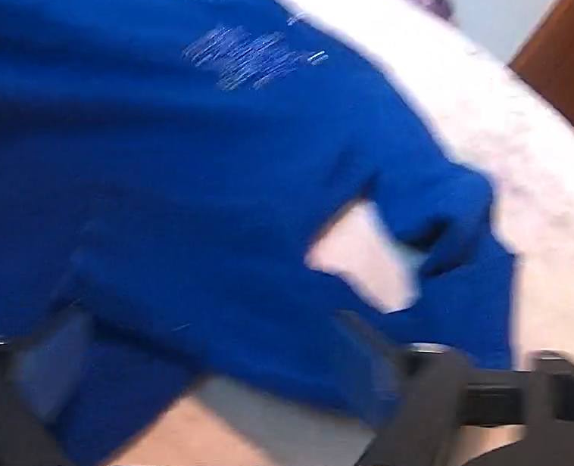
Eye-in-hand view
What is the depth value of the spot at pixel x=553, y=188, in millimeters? It's about 552 millimeters away.
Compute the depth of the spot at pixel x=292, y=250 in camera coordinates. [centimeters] The depth is 25.8 centimeters.
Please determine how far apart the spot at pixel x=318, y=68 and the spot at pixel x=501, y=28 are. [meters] That's roughly 2.256 meters.
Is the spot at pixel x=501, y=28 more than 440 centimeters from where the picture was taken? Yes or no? no
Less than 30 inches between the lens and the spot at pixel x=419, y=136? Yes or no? yes
